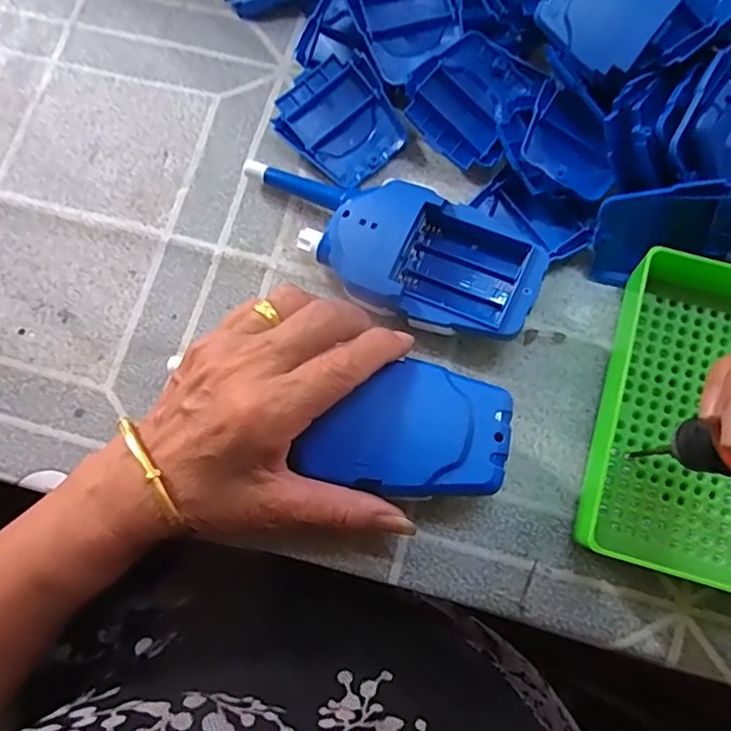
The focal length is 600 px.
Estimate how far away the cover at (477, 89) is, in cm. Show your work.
Edge pixels: (500, 46), (433, 149)
True size ~ 6.5 cm
Apparent size = sqrt((500 - 433)**2 + (149 - 46)**2) = 123 px
Depth = focal length * true size / apparent size = 600 * 6.5 / 123 = 31.7 cm
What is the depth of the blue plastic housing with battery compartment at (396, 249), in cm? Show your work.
Edge pixels: (243, 172), (540, 286)
True size ~ 16.0 cm
Apparent size = sqrt((540 - 243)**2 + (286 - 172)**2) = 318 px
Depth = focal length * true size / apparent size = 600 * 16.0 / 318 = 30.2 cm
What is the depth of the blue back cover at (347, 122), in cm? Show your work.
Edge pixels: (300, 75), (388, 162)
True size ~ 6.7 cm
Apparent size = sqrt((388 - 300)**2 + (162 - 75)**2) = 124 px
Depth = focal length * true size / apparent size = 600 * 6.7 / 124 = 32.4 cm
